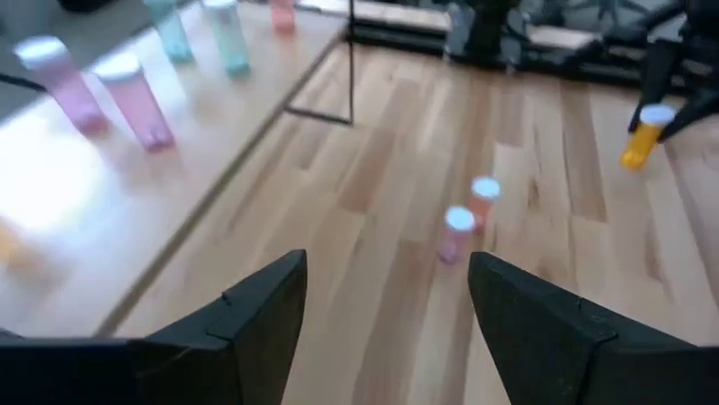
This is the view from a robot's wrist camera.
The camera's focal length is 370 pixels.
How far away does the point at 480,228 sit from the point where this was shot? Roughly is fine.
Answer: 40 cm
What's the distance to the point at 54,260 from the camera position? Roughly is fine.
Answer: 20 cm
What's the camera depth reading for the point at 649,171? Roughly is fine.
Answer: 46 cm
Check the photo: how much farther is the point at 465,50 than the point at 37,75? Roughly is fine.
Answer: 38 cm
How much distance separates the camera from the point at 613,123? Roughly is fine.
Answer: 53 cm
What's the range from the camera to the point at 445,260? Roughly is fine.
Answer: 38 cm
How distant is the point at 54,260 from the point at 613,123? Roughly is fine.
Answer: 65 cm
